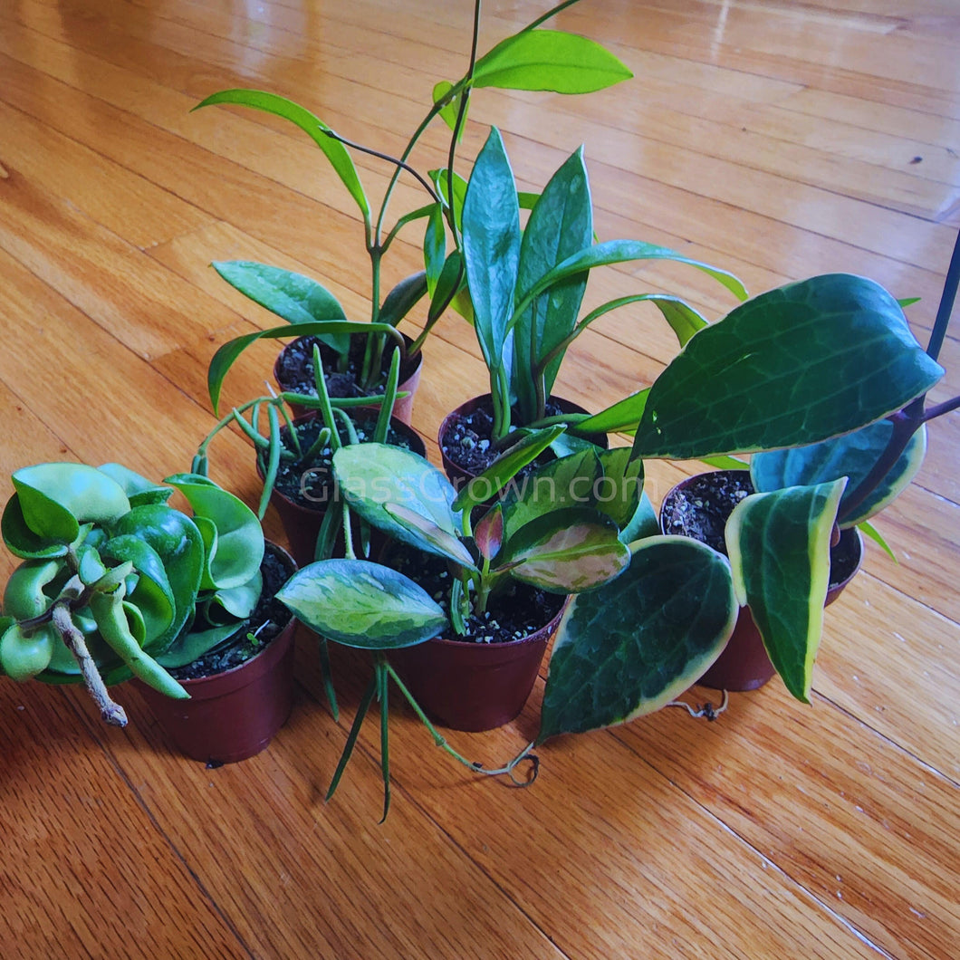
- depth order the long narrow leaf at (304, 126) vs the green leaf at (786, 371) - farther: The long narrow leaf.
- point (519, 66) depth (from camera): 54.5 centimetres.
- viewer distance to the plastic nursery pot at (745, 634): 56.1 centimetres.
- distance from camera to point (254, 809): 55.1 centimetres.
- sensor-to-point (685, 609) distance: 50.4 centimetres.
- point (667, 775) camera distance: 56.7 centimetres.
